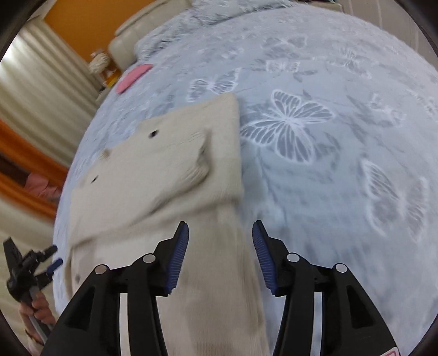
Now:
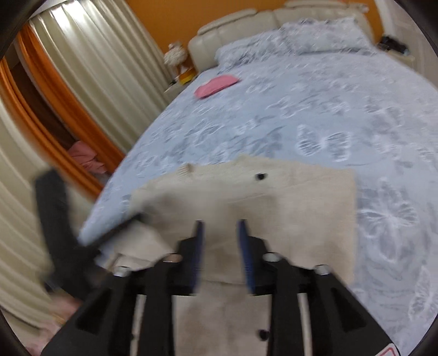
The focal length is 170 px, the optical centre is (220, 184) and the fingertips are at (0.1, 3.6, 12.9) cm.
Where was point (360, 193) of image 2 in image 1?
[246, 110]
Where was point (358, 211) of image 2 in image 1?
[245, 126]
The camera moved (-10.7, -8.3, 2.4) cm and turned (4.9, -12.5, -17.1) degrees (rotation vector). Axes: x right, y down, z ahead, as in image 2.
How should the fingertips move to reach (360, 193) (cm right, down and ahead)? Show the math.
Same point in image 1: (246, 110)
Lens distortion: too large to triangulate
Depth: about 20.6 cm
Right of the camera: about 22.9 cm
Down from the camera: about 1.4 cm
Offset = (right, down, depth) - fingertips = (22.9, 1.4, 20.6) - (0.1, 3.6, 12.9) = (22.8, -2.2, 7.7) cm
If I closed now, would that point be between the fingertips? no
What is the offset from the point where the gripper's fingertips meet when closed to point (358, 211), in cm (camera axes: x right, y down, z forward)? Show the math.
Same point in image 1: (245, 126)
Lens distortion: too large to triangulate
Depth: about 19.3 cm
Right of the camera: about 21.1 cm
Down from the camera: about 4.1 cm
Offset = (right, down, depth) - fingertips = (21.1, 4.1, 19.3) - (0.1, 3.6, 12.9) = (21.0, 0.5, 6.4) cm
If I closed now, would that point be between the fingertips? no
